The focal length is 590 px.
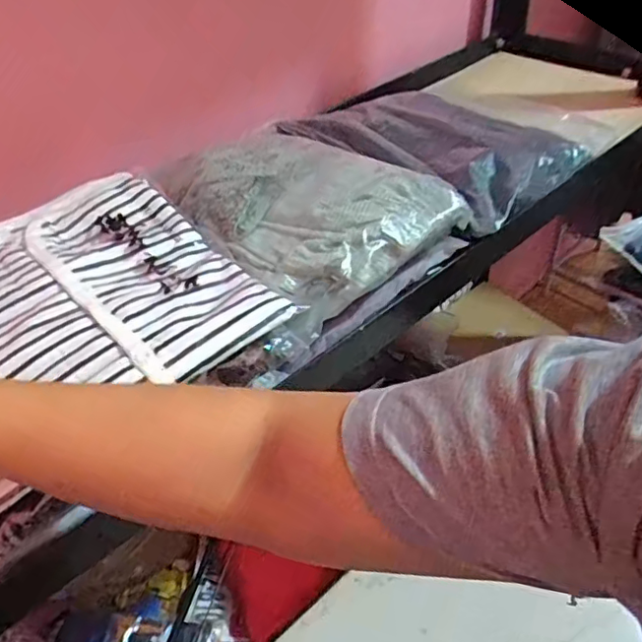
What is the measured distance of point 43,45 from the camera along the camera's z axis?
1.148 metres

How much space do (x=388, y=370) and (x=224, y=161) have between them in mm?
787

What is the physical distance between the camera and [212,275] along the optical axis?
1.677 feet

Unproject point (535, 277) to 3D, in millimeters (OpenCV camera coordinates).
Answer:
(637, -130, 1749)

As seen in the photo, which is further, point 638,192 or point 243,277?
point 638,192

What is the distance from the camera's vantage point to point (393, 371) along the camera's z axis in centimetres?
132.6

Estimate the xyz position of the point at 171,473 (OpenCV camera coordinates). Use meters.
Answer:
(-0.080, 0.082, 0.317)

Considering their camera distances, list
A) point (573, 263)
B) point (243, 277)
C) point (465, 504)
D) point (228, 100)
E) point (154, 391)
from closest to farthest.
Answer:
1. point (465, 504)
2. point (154, 391)
3. point (243, 277)
4. point (228, 100)
5. point (573, 263)

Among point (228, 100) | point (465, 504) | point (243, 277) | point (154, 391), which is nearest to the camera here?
point (465, 504)

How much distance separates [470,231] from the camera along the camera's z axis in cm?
61.4

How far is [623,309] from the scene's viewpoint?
2.440ft

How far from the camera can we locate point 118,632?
98.1 centimetres

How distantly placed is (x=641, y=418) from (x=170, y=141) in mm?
1267

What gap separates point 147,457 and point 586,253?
178.1cm

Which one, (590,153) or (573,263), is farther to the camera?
(573,263)

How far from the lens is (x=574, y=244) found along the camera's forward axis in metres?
1.716

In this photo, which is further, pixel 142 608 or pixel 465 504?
pixel 142 608

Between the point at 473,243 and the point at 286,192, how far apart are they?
20.7 cm

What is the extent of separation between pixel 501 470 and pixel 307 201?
390mm

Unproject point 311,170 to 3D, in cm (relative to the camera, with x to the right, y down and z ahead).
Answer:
(-1.0, -15.8, 61.7)

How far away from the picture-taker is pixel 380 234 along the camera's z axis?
54.0 cm

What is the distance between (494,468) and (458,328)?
3.482 ft

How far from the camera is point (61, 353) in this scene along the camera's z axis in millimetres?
440
